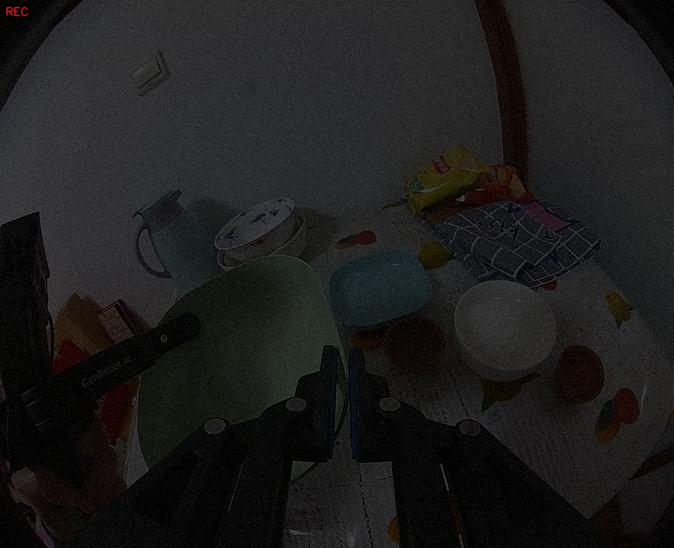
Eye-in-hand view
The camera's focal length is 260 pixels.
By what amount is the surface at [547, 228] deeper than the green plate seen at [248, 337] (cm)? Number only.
17.2
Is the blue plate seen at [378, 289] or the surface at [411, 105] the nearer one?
blue plate seen at [378, 289]
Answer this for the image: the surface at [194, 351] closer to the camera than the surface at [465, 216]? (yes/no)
Yes.
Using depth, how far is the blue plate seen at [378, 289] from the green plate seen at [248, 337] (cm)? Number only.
25.8
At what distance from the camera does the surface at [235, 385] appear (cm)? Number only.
15.0
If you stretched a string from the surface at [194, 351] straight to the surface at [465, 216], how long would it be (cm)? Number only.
43.6
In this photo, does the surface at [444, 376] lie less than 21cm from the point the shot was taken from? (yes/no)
No.
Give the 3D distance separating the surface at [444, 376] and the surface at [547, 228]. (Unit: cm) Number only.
32.3
